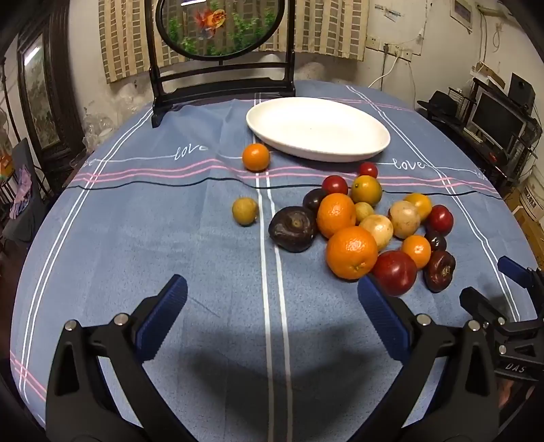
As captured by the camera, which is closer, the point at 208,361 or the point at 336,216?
the point at 208,361

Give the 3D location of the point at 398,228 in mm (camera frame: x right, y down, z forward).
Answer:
(134, 14, 190)

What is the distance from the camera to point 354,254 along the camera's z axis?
0.152 m

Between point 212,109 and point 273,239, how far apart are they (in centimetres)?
39.1

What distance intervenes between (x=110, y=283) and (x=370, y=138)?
443mm

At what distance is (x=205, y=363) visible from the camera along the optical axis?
0.123 m

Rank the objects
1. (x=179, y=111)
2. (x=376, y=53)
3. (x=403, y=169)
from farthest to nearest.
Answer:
(x=376, y=53) → (x=179, y=111) → (x=403, y=169)

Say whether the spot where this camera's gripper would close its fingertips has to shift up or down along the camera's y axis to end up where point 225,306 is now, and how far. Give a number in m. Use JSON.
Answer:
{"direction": "down", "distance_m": 0.039}

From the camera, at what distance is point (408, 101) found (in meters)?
1.014

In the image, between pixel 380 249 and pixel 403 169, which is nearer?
pixel 380 249

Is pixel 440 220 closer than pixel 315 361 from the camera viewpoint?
No

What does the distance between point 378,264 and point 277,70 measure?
1.148 m

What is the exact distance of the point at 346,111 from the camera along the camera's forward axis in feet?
1.284

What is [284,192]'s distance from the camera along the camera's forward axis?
0.822 feet

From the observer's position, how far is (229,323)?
14.7cm

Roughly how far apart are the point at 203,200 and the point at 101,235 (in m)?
0.145

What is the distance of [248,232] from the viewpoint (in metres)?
0.209

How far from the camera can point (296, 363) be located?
12.6 centimetres

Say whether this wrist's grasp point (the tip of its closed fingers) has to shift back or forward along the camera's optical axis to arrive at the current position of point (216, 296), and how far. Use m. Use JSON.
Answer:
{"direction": "forward", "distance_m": 0.031}

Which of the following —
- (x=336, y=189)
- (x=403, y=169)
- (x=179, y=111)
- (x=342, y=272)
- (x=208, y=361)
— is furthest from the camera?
(x=179, y=111)

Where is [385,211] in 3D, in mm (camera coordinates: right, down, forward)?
(139, -5, 229)

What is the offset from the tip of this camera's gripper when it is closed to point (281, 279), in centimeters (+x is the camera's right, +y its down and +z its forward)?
(0.9, 2.0, 4.3)

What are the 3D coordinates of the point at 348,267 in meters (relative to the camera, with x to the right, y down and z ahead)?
(0.061, 0.041, 0.156)

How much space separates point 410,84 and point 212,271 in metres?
1.505

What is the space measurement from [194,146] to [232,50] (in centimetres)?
29.2

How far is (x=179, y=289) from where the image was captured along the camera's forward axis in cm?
9.7

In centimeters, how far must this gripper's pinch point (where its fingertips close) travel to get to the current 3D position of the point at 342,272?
6.7
